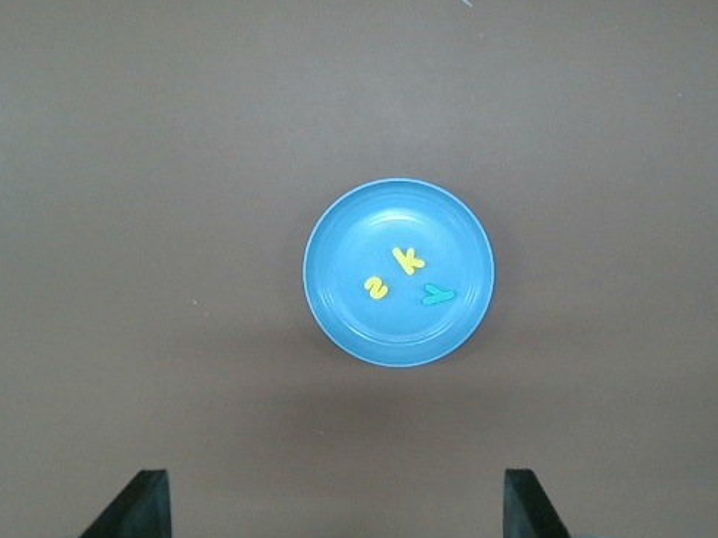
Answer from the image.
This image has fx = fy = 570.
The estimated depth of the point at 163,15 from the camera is 23 in.
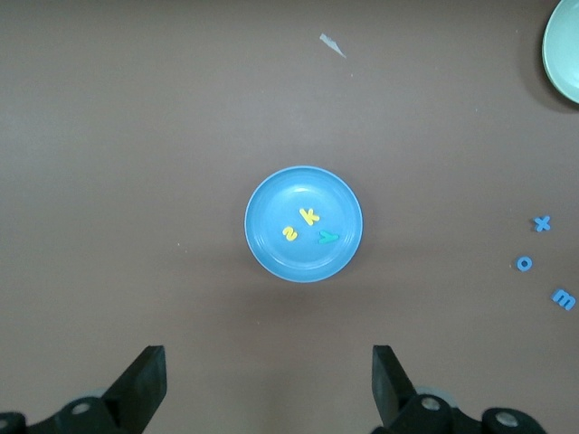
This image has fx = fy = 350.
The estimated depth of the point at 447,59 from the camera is 22 in.
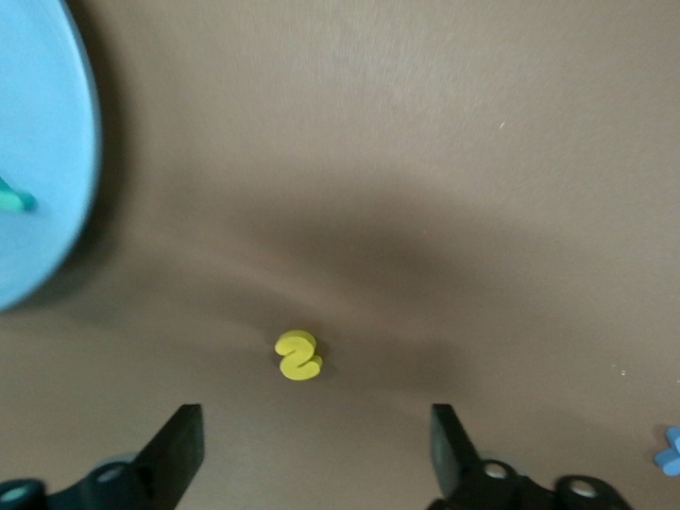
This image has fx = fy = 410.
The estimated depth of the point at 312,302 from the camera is 8 in.
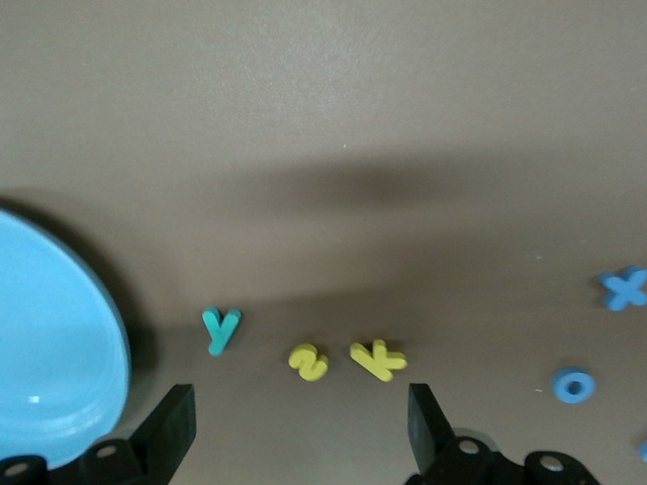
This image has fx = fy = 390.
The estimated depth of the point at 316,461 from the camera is 12 in.
